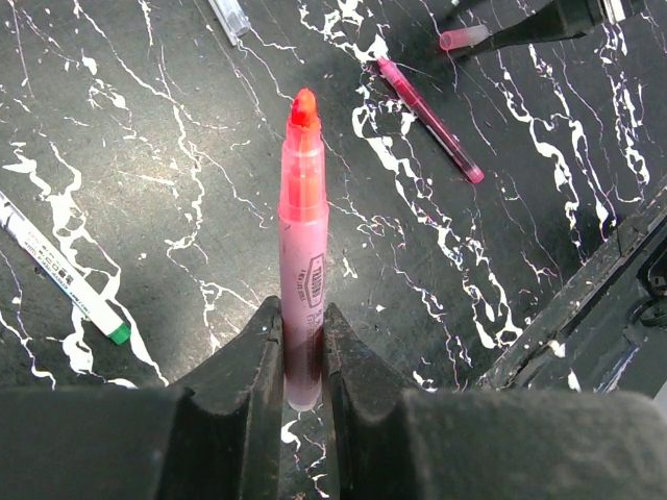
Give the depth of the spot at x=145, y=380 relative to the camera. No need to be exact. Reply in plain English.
Seen from the camera, the spot at x=145, y=380 lies at a depth of 9 inches.
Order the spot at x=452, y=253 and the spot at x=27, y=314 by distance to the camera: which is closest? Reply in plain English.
Between the spot at x=452, y=253 and the spot at x=27, y=314, the one closer to the camera is the spot at x=27, y=314.
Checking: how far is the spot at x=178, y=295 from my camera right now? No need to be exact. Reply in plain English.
The z-distance from the camera to the spot at x=178, y=295 is 9 inches.
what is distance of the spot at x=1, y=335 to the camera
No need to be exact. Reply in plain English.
The spot at x=1, y=335 has a depth from the camera of 8 inches.
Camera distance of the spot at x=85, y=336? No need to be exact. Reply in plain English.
From the lens, the spot at x=85, y=336 is about 9 inches away.
